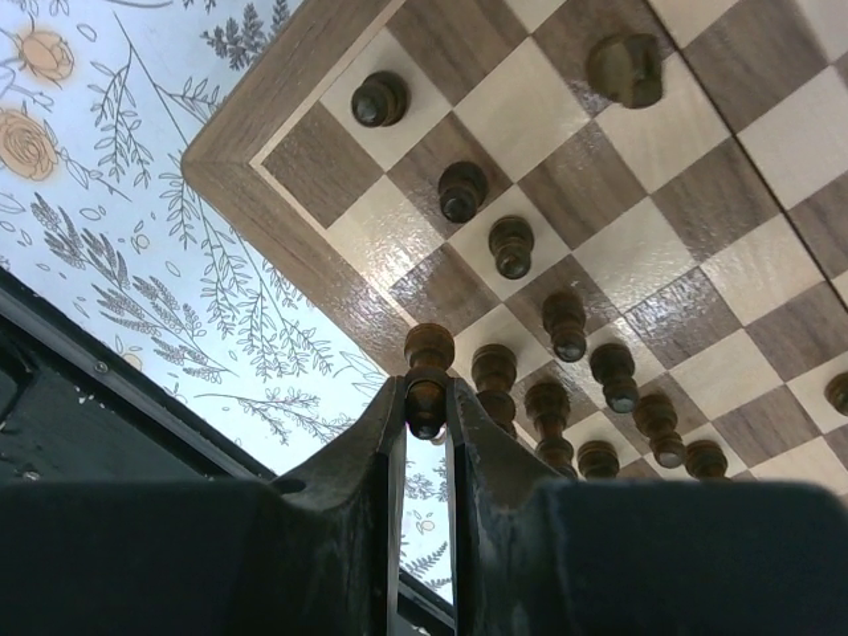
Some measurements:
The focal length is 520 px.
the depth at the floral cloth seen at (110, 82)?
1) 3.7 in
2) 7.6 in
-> 2
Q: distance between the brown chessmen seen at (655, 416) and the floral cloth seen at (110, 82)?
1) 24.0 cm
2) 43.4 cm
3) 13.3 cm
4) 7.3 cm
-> 1
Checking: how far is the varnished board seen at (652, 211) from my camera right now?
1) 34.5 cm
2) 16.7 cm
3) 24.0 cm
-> 2
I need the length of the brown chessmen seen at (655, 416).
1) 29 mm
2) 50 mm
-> 1
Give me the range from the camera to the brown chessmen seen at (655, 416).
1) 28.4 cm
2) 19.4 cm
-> 2
